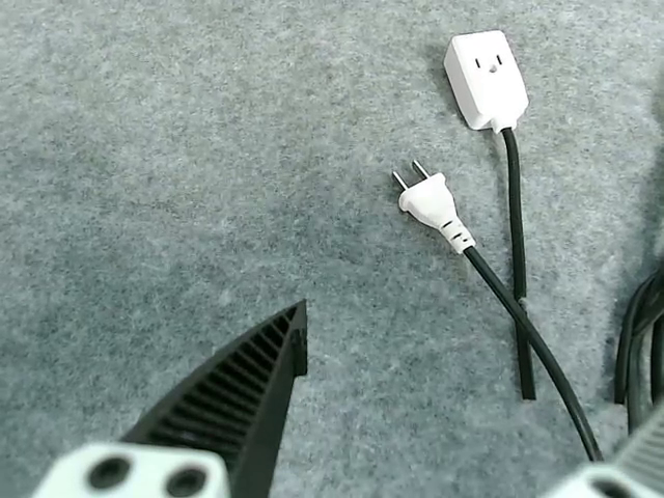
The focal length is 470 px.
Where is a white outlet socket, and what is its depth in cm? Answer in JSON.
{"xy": [485, 79], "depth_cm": 23.8}
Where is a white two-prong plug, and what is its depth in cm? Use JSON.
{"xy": [427, 196], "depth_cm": 21.8}
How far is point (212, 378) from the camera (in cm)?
9.8
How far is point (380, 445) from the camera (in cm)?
18.8
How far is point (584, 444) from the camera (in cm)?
18.5
